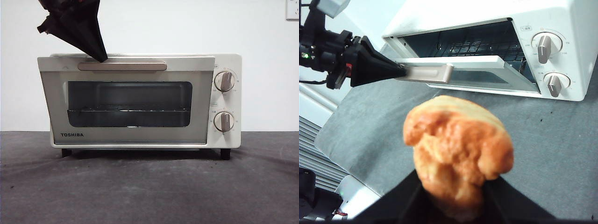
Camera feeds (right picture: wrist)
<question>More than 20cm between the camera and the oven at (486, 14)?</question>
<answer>yes</answer>
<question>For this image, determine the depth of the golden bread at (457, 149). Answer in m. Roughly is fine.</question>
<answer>Its depth is about 0.08m.</answer>
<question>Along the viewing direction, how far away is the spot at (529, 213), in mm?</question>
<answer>About 67mm.</answer>
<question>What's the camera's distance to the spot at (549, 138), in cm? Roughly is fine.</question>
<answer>Somewhere near 35cm.</answer>
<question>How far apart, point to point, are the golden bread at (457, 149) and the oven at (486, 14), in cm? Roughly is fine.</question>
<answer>Approximately 24cm.</answer>
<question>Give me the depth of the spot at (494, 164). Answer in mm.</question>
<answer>Approximately 79mm.</answer>
